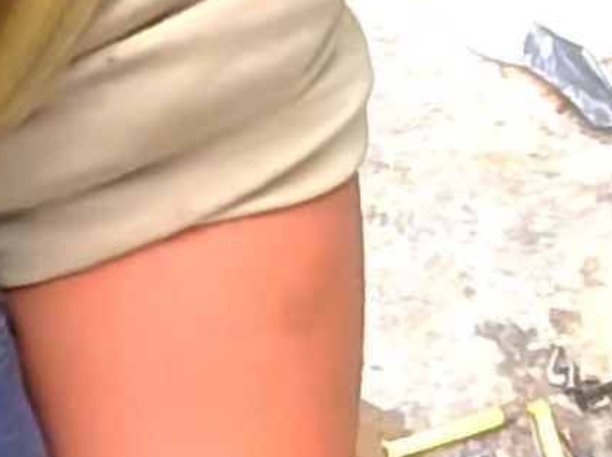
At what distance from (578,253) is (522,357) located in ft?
0.272

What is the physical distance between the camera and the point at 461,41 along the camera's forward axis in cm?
76.4

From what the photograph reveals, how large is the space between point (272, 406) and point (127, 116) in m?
0.058

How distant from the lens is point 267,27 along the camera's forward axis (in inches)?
7.16

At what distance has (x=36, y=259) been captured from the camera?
20.0 cm

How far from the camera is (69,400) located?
0.201 meters

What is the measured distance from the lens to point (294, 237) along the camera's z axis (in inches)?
7.94

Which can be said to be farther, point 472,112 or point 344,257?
point 472,112

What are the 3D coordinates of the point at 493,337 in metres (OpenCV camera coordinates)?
(0.105, 0.061, 0.623)

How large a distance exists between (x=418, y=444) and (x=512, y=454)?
0.050 metres

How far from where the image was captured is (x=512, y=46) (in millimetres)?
754

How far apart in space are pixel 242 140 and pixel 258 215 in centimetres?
1.4

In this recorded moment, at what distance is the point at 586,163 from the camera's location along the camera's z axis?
2.301 feet

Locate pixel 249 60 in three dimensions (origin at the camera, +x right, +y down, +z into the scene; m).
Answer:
(-0.009, -0.027, 0.183)

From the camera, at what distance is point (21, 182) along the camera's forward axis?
0.628 ft

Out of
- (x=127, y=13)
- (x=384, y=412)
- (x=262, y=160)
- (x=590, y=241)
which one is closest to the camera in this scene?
(x=127, y=13)

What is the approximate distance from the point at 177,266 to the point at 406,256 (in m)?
0.467

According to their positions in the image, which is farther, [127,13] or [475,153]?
[475,153]

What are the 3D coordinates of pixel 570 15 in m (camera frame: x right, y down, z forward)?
(0.184, -0.149, 0.772)

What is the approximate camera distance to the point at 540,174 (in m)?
0.697

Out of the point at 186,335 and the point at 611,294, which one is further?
the point at 611,294

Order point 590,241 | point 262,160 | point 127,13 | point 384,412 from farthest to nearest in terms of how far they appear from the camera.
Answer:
point 590,241
point 384,412
point 262,160
point 127,13

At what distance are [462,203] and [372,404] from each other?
14.9cm
